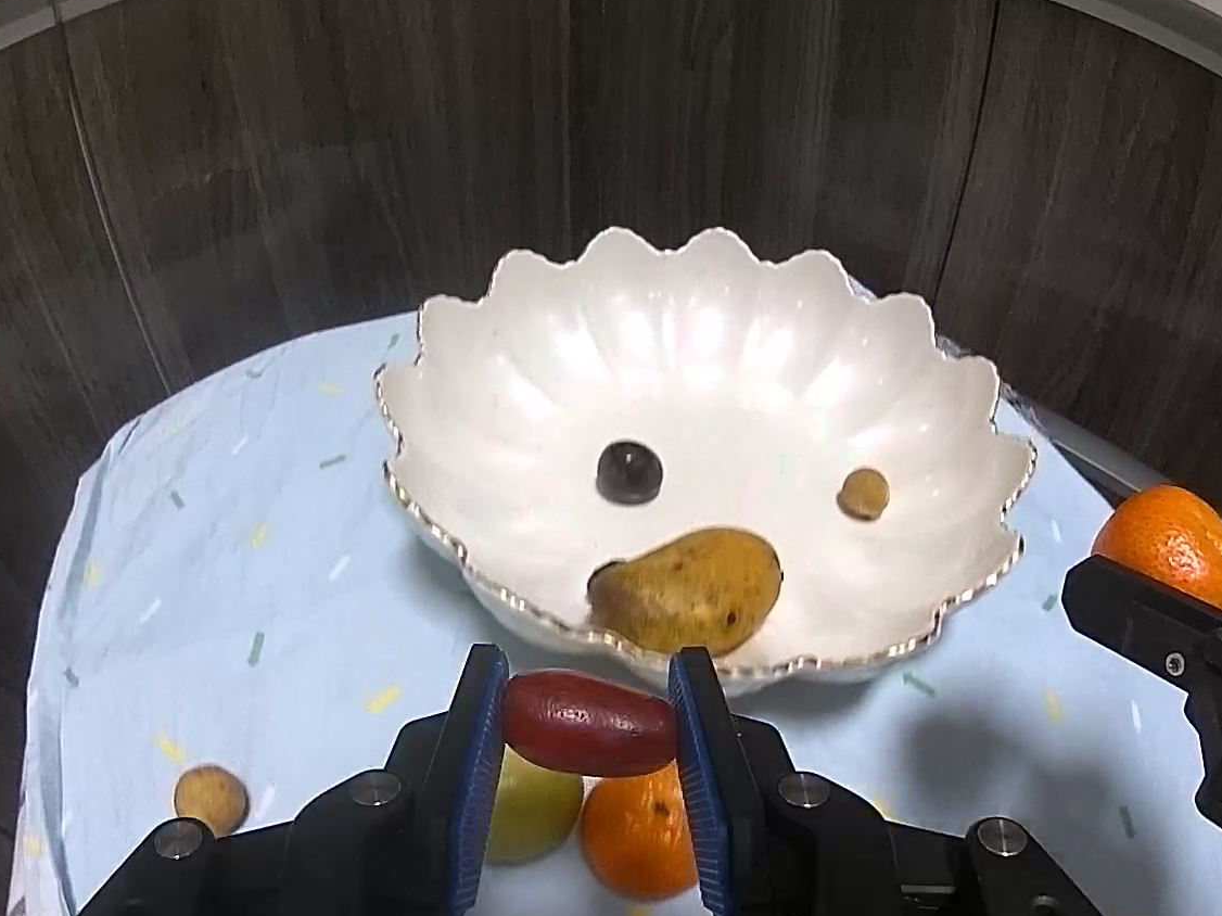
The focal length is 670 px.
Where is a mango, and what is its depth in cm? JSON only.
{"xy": [689, 590], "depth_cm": 21.7}
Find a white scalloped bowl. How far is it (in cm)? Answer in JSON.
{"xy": [486, 409], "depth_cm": 32.2}
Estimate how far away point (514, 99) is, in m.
0.528
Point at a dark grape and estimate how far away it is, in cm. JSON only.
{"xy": [628, 471], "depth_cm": 28.8}
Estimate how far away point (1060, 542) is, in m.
0.283
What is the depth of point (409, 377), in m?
0.280
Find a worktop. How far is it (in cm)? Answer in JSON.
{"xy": [182, 559], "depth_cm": 27.7}
